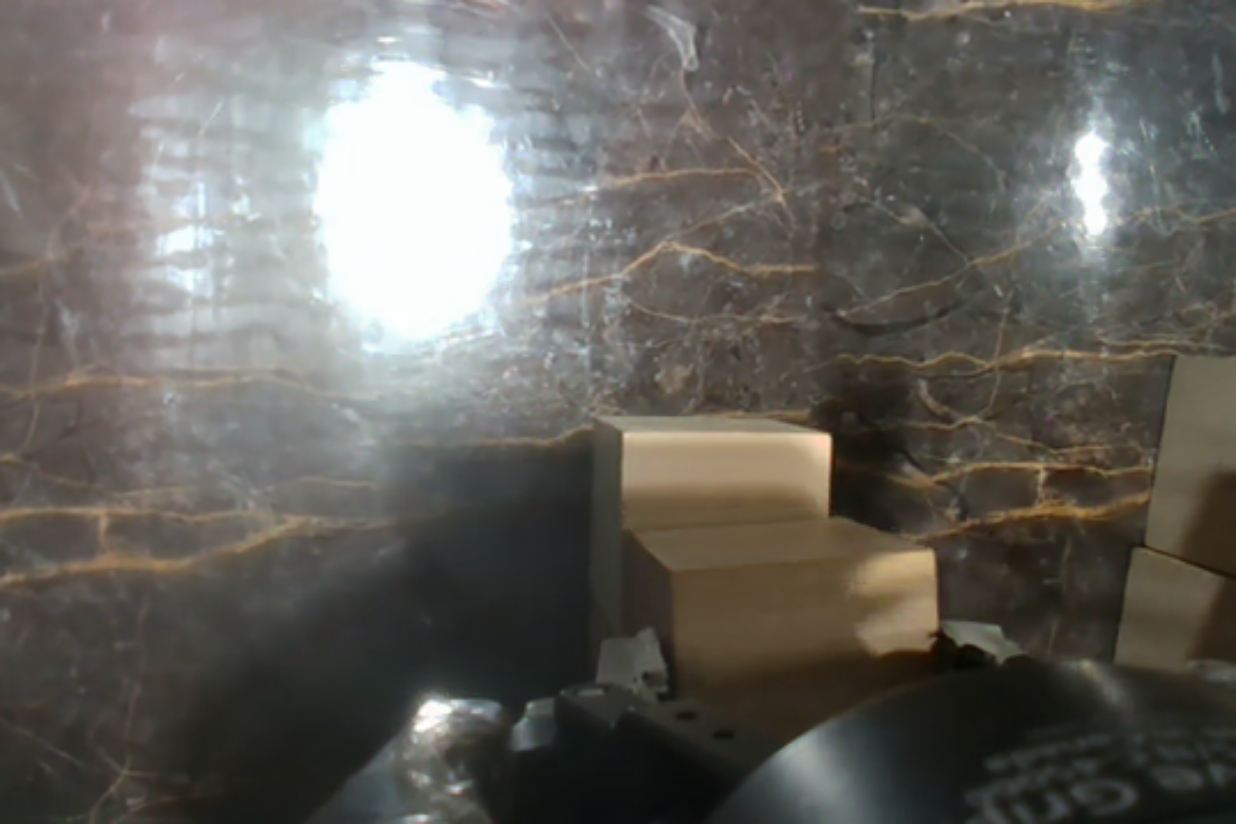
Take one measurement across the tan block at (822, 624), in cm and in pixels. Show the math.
Real span ≈ 5.0 cm
Edge pixels: (660, 636), (938, 617)
Span in the image = sqrt((938 - 660)^2 + (636 - 617)^2) = 279 px
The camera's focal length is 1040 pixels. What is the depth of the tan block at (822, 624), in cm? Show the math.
Depth = focal length * real span / span in the image = 1040 * 5.0 / 279 = 18.6 cm
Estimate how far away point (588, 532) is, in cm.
28.5
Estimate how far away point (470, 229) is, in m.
0.27
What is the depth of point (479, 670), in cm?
28.3
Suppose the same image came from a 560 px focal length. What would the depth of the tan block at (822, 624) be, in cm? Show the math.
Depth = focal length * real span / span in the image = 560 * 5.0 / 279 = 10.0 cm
